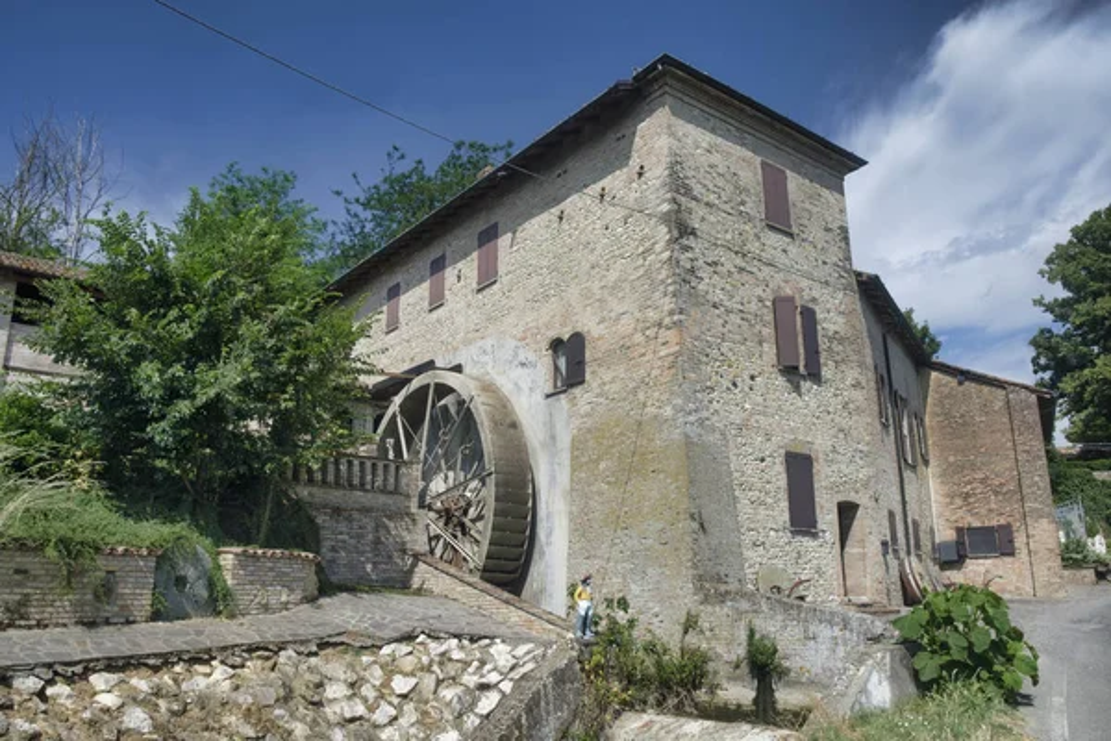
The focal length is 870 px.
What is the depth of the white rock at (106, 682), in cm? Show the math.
Opposite edges: (88, 681), (121, 678)
True size: about 25.5 cm
Apparent size = sqrt((121 - 88)^2 + (681 - 678)^2) = 33 px
Distance from the camera = focal length * true size / apparent size = 870 * 25.5 / 33 = 672.3 cm
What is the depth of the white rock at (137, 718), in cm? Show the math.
Opposite edges: (121, 720), (152, 720)
True size: about 23.7 cm
Apparent size = 152 - 121 = 31 px
Distance from the camera = focal length * true size / apparent size = 870 * 23.7 / 31 = 665.1 cm
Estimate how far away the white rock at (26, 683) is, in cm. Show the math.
Opposite edges: (11, 684), (45, 684)
True size: about 25.0 cm
Apparent size = 45 - 11 = 34 px
Distance from the camera = focal length * true size / apparent size = 870 * 25.0 / 34 = 639.7 cm
